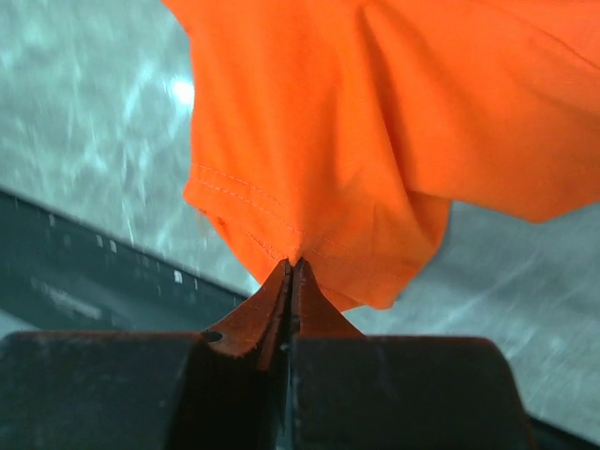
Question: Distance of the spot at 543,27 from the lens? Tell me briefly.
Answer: The camera is 13.6 cm from the spot at 543,27.

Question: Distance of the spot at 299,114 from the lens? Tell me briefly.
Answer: The camera is 16.6 cm from the spot at 299,114.

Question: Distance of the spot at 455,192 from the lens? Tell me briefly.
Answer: The camera is 16.3 cm from the spot at 455,192.

